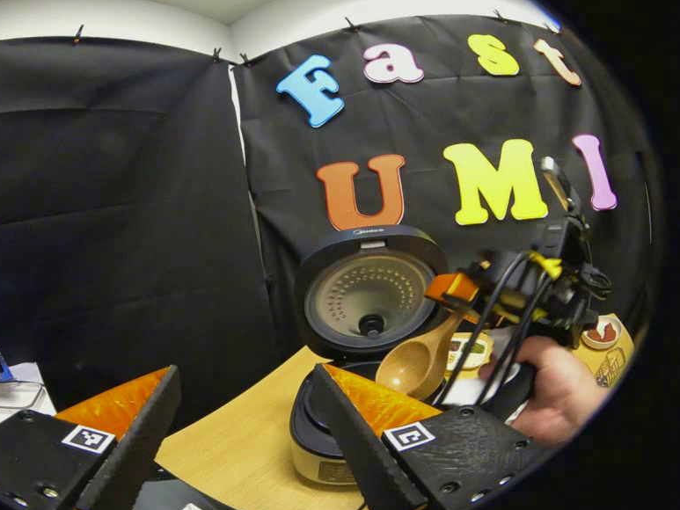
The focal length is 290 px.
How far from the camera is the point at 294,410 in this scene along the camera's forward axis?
0.314m

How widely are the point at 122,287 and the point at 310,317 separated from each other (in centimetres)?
60.7

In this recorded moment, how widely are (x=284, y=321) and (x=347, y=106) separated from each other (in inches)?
38.67

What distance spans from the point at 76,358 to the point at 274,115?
1.206 m

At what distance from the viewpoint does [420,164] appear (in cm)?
83.8

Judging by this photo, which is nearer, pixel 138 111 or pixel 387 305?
pixel 387 305

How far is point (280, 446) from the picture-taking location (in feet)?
1.149

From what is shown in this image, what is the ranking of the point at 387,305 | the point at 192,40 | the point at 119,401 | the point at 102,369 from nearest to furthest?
the point at 119,401, the point at 387,305, the point at 102,369, the point at 192,40

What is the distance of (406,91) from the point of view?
817 millimetres

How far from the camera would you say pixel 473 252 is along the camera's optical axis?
2.606 ft

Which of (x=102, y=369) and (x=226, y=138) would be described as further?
(x=226, y=138)

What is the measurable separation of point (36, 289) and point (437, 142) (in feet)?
4.210

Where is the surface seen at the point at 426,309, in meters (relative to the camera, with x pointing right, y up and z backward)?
(0.132, -0.089, -0.397)

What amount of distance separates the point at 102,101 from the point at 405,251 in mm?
952

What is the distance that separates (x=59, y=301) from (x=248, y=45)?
4.966ft

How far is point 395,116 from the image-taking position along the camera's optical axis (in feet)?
2.776

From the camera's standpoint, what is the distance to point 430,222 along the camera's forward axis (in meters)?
0.838

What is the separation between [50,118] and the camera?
369mm

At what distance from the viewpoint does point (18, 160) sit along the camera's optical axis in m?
0.315

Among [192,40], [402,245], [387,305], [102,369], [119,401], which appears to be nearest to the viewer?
[119,401]

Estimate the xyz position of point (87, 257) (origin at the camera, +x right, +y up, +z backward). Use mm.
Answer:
(-667, -13, -530)

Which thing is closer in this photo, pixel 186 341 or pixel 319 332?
pixel 319 332

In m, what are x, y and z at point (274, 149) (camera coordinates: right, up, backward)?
(-0.232, 0.464, -0.991)
